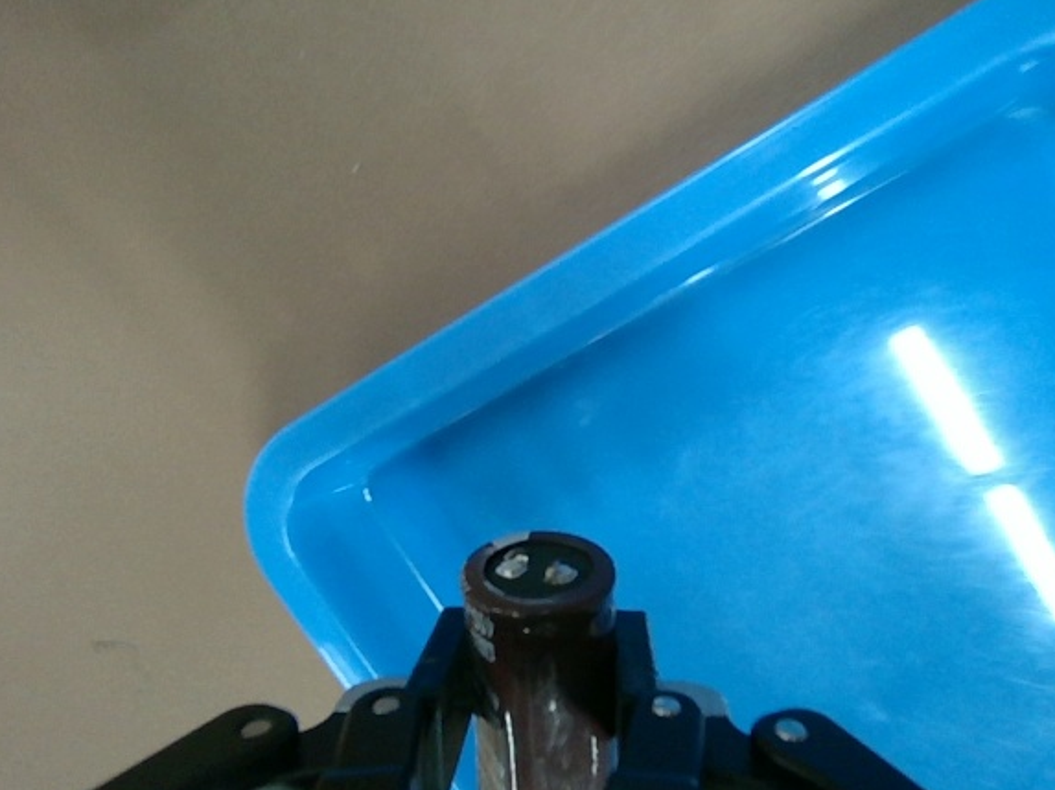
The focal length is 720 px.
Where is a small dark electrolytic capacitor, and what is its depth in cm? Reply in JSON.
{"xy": [538, 590], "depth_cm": 13.2}
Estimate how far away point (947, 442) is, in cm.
19.1
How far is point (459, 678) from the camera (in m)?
0.140
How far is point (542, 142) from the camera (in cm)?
19.0
